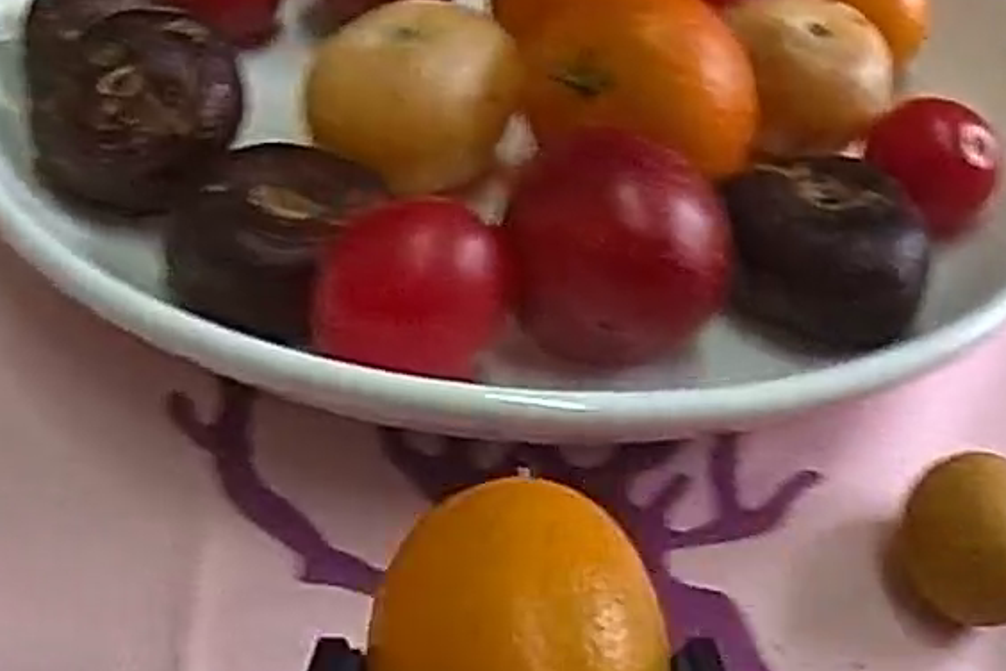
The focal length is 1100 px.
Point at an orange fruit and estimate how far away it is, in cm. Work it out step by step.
Position in the image: (512, 616)
Opposite edges: (366, 656), (667, 656)
Span in the image = 667 - 366 = 301 px
True span ≈ 3.1 cm
Depth = focal length · true span / span in the image = 1100 · 3.1 / 301 = 11.3 cm
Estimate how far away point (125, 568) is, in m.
0.165
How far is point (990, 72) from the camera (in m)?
0.243
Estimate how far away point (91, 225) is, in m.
0.193
